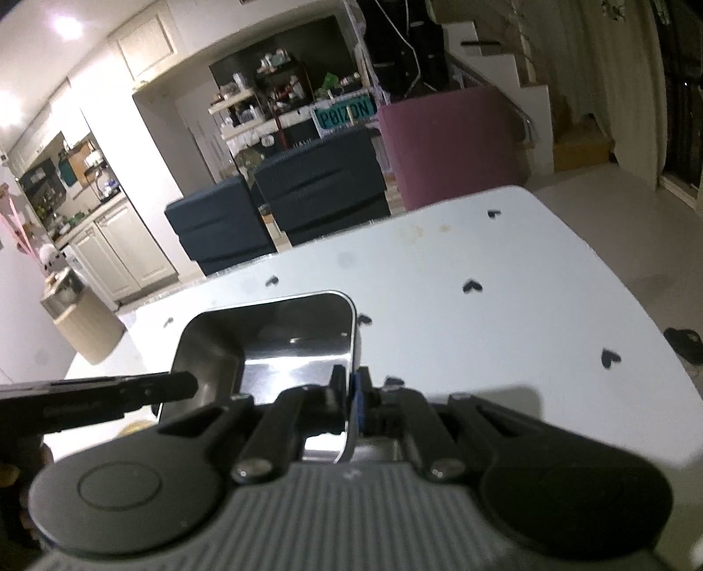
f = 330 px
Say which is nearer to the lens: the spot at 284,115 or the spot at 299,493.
the spot at 299,493
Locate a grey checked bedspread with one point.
This photo doesn't show any grey checked bedspread.
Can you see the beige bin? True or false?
true
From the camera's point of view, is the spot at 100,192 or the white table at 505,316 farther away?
the spot at 100,192
